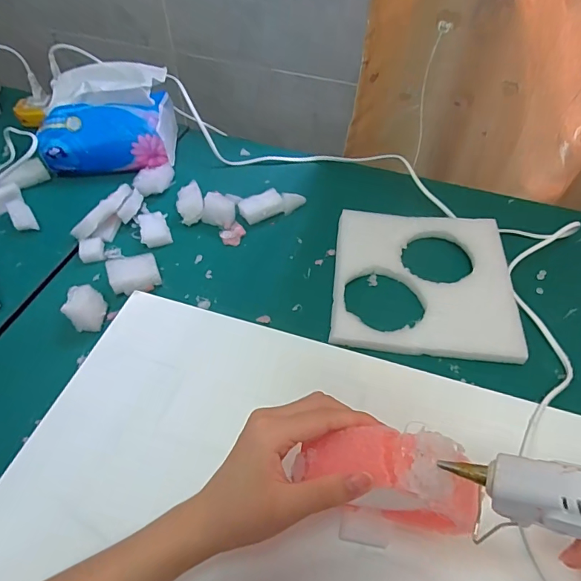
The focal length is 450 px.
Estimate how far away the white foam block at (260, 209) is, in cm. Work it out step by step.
Opposite edges: (240, 214), (282, 198)
Physical span ≈ 5.4 cm
Span in the image = √((282 - 240)² + (214 - 198)²) = 45 px
Distance from the camera = focal length · physical span / span in the image = 450 · 5.4 / 45 = 54.0 cm
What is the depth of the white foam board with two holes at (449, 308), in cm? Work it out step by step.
Opposite edges: (328, 338), (525, 338)
Physical span ≈ 20.6 cm
Span in the image = 525 - 328 = 197 px
Distance from the camera = focal length · physical span / span in the image = 450 · 20.6 / 197 = 47.1 cm
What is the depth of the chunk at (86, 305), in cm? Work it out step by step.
Opposite edges: (84, 284), (83, 331)
Physical span ≈ 4.5 cm
Span in the image = √((84 - 83)² + (331 - 284)²) = 47 px
Distance from the camera = focal length · physical span / span in the image = 450 · 4.5 / 47 = 43.1 cm
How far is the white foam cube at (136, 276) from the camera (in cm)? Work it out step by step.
Opposite edges: (108, 279), (158, 269)
Physical span ≈ 5.3 cm
Span in the image = √((158 - 108)² + (279 - 269)²) = 51 px
Distance from the camera = focal length · physical span / span in the image = 450 · 5.3 / 51 = 46.8 cm
